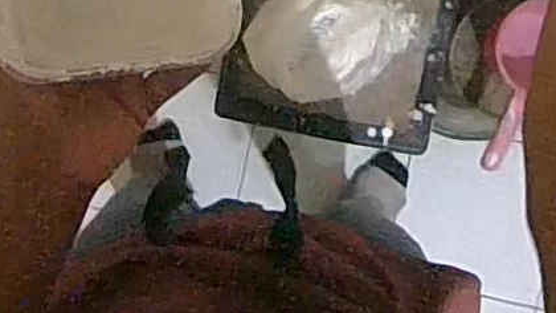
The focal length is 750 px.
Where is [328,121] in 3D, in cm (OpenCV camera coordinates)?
(6.8, -4.7, 99.7)

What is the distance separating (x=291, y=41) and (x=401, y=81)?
16.1cm

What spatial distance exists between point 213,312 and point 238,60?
1.790 ft

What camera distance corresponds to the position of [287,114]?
3.203ft

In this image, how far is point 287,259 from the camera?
1.736 ft

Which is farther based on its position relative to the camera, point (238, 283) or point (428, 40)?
point (428, 40)

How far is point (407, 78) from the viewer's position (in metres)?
0.99

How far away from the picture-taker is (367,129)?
1017 millimetres

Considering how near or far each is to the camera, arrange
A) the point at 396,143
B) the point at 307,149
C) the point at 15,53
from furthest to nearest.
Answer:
the point at 307,149 > the point at 396,143 > the point at 15,53

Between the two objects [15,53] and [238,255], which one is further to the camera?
[238,255]

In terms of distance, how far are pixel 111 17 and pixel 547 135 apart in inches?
10.02

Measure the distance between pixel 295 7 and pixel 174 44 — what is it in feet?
1.89

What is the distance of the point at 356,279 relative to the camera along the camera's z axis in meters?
0.53

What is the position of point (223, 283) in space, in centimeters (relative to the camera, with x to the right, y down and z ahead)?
(-3.8, 8.6, 51.3)

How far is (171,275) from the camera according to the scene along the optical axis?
1.645 ft

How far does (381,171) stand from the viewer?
1386mm

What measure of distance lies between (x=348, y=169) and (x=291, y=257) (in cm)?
86.2

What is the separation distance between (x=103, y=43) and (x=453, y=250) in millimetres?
1063

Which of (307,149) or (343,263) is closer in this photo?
(343,263)

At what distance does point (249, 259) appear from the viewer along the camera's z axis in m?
0.53

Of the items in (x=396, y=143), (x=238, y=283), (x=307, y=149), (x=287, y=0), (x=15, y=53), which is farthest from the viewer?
(x=307, y=149)

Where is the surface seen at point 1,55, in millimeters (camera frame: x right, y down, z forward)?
(-126, -46, 334)

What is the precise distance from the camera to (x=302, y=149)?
135.6 cm
